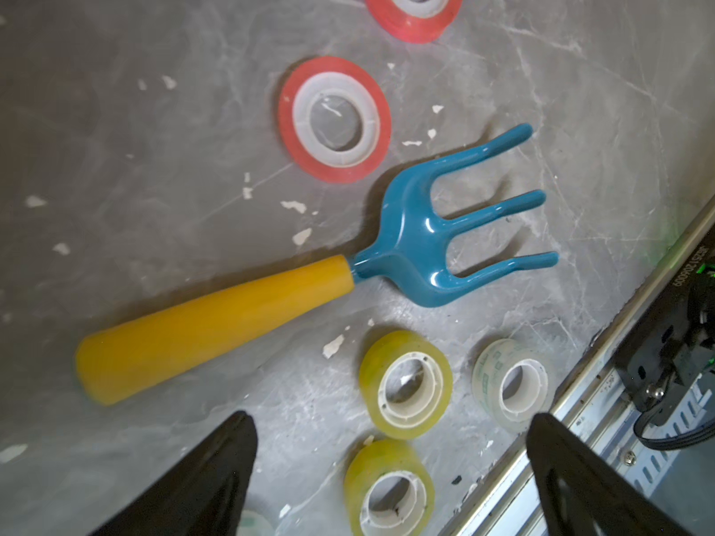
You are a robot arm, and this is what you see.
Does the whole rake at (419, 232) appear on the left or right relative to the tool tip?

Right

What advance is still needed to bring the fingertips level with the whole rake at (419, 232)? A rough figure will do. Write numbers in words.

Eight centimetres

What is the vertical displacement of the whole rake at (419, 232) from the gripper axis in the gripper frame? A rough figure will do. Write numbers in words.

Up three centimetres

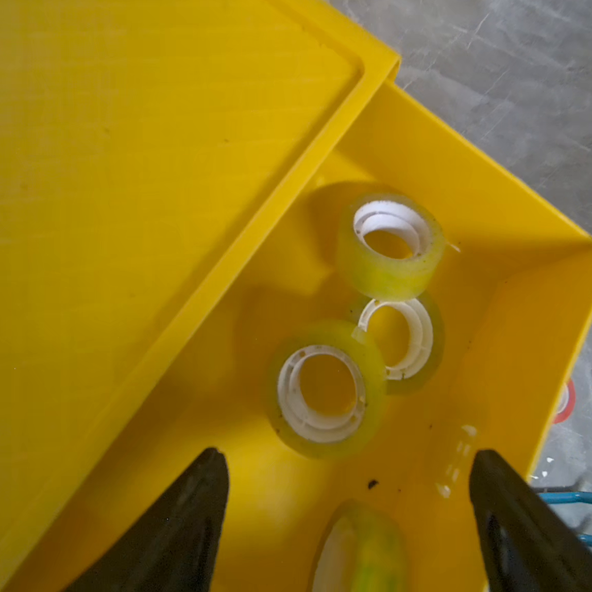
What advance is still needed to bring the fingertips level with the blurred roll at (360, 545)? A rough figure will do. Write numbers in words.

One centimetre

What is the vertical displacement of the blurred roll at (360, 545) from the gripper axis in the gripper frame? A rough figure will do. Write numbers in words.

Down five centimetres

